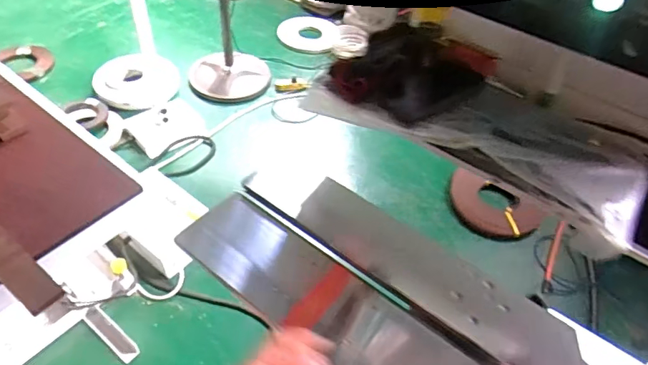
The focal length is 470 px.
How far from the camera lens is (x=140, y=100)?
239.3 centimetres

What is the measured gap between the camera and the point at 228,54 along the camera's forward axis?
2488 mm

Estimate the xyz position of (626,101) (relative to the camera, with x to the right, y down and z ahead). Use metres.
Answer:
(0.419, -0.112, 0.653)

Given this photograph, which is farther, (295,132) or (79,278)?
(295,132)

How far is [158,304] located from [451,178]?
4.410 feet

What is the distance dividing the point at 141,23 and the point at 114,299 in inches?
41.92

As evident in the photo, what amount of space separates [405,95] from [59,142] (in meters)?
0.799

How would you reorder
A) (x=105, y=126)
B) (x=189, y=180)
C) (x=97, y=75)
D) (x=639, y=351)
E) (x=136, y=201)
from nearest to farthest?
(x=639, y=351), (x=136, y=201), (x=189, y=180), (x=105, y=126), (x=97, y=75)

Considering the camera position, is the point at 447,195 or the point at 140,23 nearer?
the point at 140,23

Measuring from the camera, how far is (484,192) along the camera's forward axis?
2.077 metres

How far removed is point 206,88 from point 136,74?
379mm

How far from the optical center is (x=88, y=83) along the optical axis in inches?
98.82

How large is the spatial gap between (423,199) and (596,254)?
4.999ft

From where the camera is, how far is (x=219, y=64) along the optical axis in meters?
2.519

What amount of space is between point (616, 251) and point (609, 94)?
24.9 cm

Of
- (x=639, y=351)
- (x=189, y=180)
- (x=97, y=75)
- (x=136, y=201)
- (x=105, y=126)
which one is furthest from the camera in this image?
(x=97, y=75)

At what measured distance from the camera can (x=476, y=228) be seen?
212.1cm

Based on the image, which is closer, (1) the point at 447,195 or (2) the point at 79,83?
(1) the point at 447,195

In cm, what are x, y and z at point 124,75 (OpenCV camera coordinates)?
(-104.5, -56.1, 247.2)

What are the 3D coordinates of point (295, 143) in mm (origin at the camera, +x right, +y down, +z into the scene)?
(-138, -190, 2294)

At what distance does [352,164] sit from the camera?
2.273 m

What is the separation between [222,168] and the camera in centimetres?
207.9

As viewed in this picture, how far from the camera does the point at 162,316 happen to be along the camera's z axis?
161.5 centimetres
